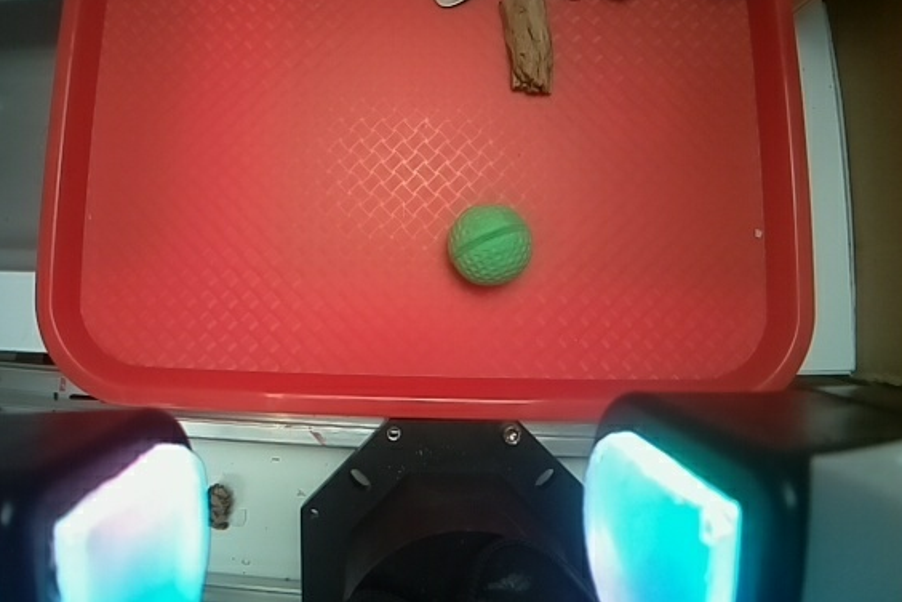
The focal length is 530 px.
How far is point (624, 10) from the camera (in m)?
0.298
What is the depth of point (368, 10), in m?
0.301
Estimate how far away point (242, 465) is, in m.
0.285
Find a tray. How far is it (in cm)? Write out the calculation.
Location: (245, 181)
Edges: (48, 143), (803, 143)
Span in the image = 803 - 48 = 755 px
True span ≈ 42.2 cm
Depth = focal length × true span / span in the image = 530 × 42.2 / 755 = 29.6 cm
